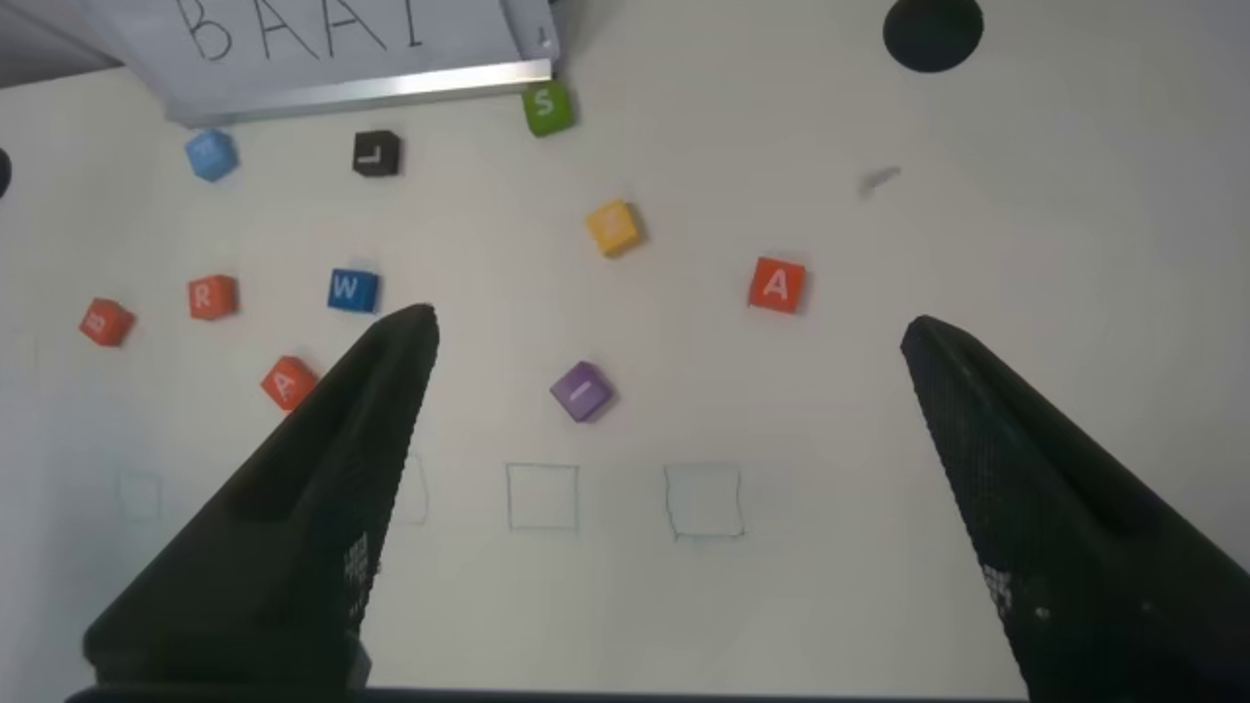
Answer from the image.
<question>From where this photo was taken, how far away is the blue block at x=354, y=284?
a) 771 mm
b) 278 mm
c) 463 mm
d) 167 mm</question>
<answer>c) 463 mm</answer>
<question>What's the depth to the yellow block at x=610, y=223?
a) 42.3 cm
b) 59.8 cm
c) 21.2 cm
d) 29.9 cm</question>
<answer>a) 42.3 cm</answer>
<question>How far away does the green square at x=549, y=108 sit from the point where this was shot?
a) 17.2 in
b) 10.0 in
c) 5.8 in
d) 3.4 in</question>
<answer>a) 17.2 in</answer>
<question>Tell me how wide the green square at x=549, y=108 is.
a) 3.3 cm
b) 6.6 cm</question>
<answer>a) 3.3 cm</answer>
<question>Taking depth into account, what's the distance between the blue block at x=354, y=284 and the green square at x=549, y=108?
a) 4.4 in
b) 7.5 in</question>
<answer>b) 7.5 in</answer>
